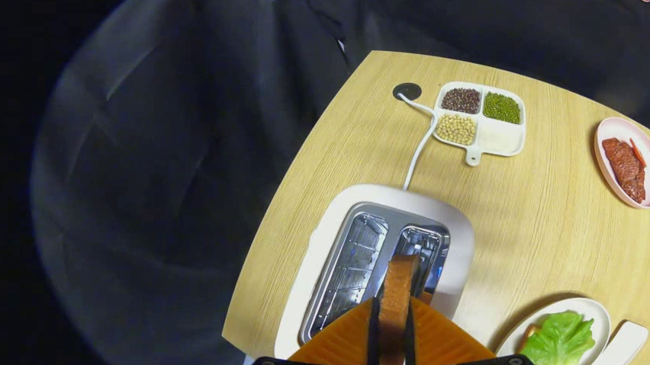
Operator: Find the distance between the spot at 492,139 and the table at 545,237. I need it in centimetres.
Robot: It comes to 19.4 cm.
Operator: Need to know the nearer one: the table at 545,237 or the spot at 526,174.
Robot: The table at 545,237 is nearer.
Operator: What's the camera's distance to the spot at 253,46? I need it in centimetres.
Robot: Estimated at 66.1 cm.
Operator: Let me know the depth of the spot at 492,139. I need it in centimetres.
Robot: Looks like 31.9 cm.
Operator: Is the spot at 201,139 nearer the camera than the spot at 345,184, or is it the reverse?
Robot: The spot at 345,184, it seems.
